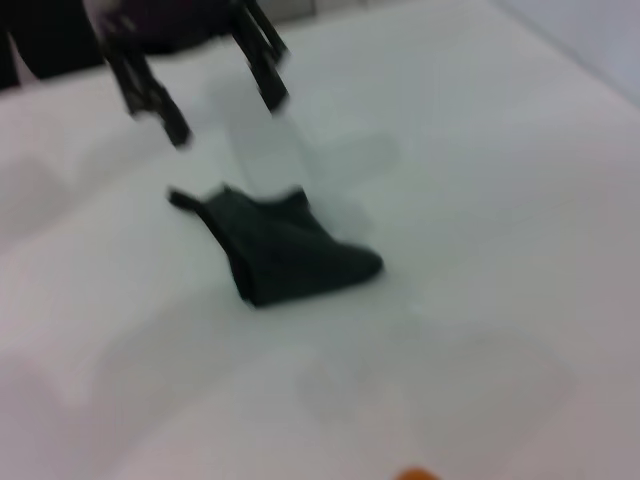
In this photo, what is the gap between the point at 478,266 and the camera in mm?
425

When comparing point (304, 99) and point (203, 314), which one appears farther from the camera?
point (304, 99)

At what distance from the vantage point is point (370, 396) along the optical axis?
363 mm

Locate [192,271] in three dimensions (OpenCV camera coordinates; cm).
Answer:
(-9.8, 2.2, 44.2)

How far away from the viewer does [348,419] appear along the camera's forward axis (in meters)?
0.354

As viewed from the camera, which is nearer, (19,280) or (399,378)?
(399,378)

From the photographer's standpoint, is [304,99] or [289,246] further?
[304,99]

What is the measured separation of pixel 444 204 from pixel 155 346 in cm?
23.7

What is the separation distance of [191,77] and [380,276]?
0.331m

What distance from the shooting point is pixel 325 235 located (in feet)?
1.389

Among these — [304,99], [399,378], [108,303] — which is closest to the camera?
[399,378]

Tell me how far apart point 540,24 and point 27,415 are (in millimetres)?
589

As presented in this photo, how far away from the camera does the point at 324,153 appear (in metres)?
0.524

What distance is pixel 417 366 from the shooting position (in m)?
0.374

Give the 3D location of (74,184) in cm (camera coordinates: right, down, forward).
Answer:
(-21.5, -4.9, 52.1)

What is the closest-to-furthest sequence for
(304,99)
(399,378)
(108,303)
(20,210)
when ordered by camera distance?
(399,378) → (108,303) → (20,210) → (304,99)

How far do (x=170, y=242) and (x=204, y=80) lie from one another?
22.8 centimetres

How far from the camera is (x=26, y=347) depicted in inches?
16.05

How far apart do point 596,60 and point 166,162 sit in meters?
0.413

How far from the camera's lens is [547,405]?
35.1 centimetres

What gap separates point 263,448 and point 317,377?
0.175 feet

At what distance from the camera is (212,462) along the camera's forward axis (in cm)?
34.3

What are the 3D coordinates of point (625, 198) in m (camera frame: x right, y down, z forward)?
(0.224, -0.032, 0.459)
